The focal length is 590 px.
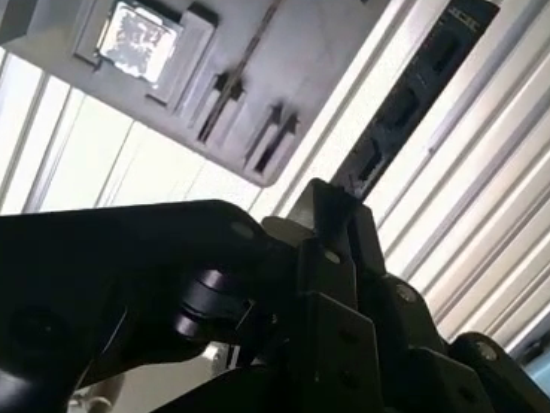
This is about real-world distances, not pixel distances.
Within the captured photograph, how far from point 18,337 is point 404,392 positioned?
0.06 meters

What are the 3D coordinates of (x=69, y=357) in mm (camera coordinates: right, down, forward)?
(-25, 18, 71)

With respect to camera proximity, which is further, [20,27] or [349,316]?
[20,27]

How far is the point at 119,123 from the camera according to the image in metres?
0.36

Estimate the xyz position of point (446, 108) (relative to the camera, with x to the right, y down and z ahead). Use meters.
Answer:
(0.100, -0.057, 0.342)

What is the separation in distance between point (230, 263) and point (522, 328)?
0.36m

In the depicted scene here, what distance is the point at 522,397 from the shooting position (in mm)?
99

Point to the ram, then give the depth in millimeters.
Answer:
(412,108), 136 millimeters

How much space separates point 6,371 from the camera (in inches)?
2.60

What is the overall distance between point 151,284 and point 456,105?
284mm

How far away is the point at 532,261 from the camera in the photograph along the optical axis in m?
0.38

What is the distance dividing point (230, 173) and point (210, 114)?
2.26 inches

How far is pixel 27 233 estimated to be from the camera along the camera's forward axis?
0.09 meters

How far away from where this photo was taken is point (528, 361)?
0.42 metres

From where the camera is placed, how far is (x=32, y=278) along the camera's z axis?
8.0cm

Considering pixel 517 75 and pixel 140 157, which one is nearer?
pixel 517 75

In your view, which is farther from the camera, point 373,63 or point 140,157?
point 140,157

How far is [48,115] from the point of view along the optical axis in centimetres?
36.1
